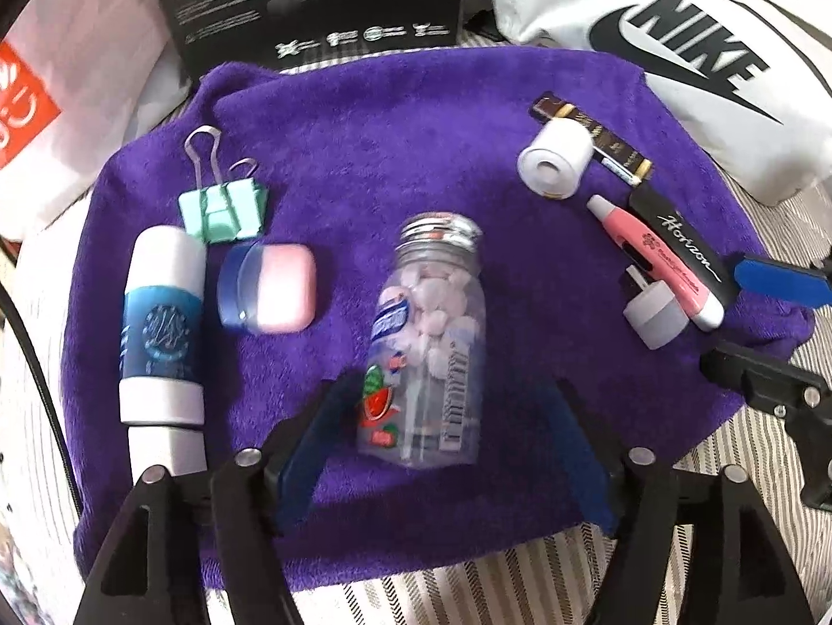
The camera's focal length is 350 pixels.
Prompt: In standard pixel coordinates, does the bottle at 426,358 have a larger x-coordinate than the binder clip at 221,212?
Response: yes

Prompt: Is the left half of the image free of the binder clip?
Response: no

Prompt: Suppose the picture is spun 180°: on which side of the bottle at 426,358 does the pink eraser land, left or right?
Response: right

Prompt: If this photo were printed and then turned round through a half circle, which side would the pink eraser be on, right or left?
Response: right

